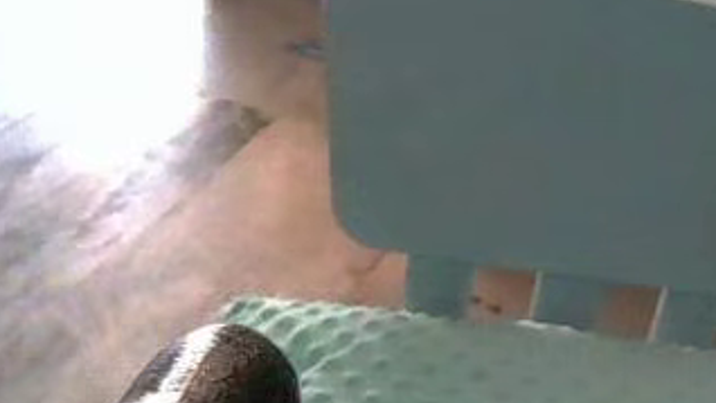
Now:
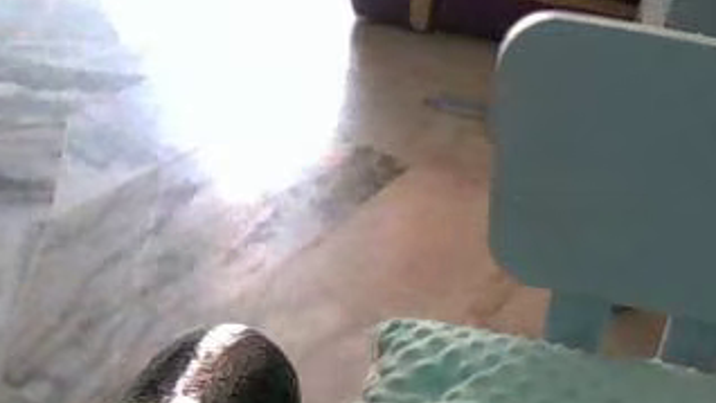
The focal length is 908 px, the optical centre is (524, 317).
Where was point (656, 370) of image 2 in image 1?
[526, 333]
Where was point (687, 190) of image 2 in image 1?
[544, 136]
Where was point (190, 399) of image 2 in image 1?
on the gripper
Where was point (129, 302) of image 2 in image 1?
out of view
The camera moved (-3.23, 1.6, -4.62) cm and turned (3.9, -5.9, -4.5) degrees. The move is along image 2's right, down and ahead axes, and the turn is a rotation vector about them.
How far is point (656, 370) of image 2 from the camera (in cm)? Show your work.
Same point in image 1: (526, 333)
Lens distortion: small
With the camera's turn undone = (526, 333) rotated by (-3.9, 5.9, 4.5) degrees = (616, 399)
Parallax in x = 616 - 656 = -40 px
Pixels from centre = 616 - 524 = 92 px
Depth = (focal length * move right - pixels from centre * move ahead) / parallax = (908 * (-3.23) - 92 * (-4.62)) / (-40) = (-2932.84 - (-425.04)) / (-40) = -2507.8 / (-40) = 62.7 cm
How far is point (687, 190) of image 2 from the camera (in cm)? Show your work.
Same point in image 1: (544, 136)
Lens distortion: small
With the camera's turn undone = (544, 136) rotated by (-3.9, 5.9, 4.5) degrees = (649, 204)
Parallax in x = 649 - 687 = -38 px
Pixels from centre = 649 - 524 = 125 px
Depth = (focal length * move right - pixels from centre * move ahead) / parallax = (908 * (-3.23) - 125 * (-4.62)) / (-38) = (-2932.84 - (-577.5)) / (-38) = -2355.34 / (-38) = 62.0 cm
